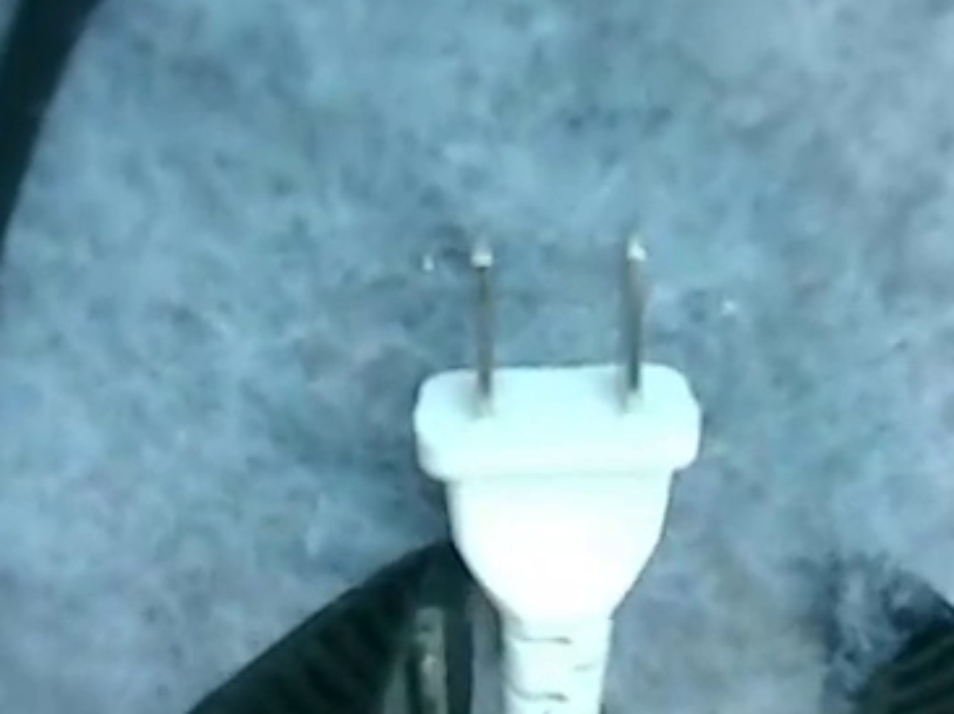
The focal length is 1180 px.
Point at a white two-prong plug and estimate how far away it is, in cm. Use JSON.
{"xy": [555, 459], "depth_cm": 9.6}
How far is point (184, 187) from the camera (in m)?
0.102
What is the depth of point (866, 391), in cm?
10.9
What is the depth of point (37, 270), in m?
0.105
